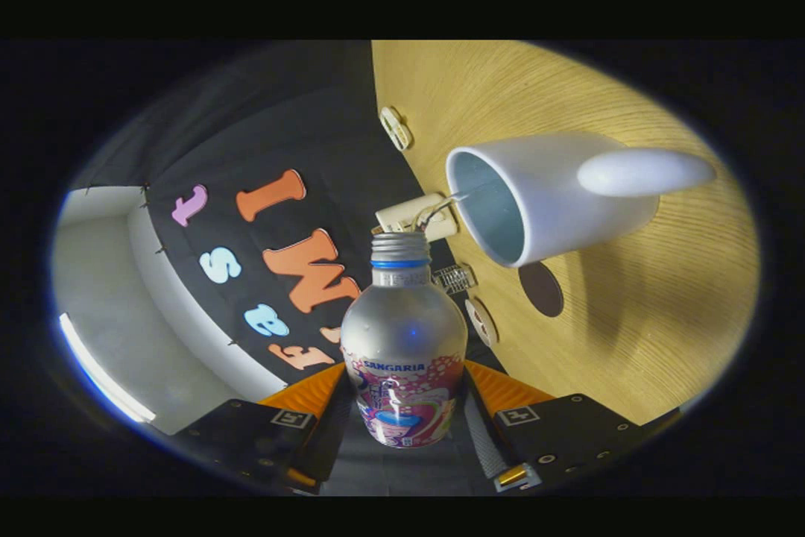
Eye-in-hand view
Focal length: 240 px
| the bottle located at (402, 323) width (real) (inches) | 2.3 |
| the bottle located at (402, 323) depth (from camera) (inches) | 3.8 |
